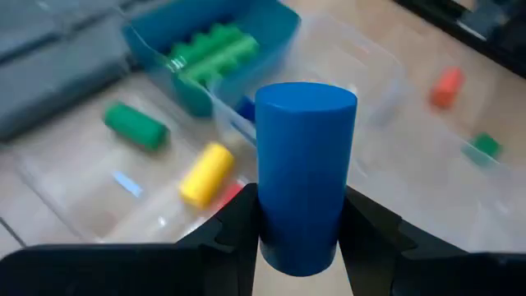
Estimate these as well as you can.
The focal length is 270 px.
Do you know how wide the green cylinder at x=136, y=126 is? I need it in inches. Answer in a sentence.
The green cylinder at x=136, y=126 is approximately 1.4 inches in width.
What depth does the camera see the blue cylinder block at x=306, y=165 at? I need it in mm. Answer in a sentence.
The depth of the blue cylinder block at x=306, y=165 is 74 millimeters.
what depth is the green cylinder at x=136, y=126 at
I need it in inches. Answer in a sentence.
Along the camera's viewing axis, the green cylinder at x=136, y=126 is 10.8 inches out.
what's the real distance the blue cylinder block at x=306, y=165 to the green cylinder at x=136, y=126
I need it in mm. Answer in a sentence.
The distance of the blue cylinder block at x=306, y=165 from the green cylinder at x=136, y=126 is about 249 millimeters.
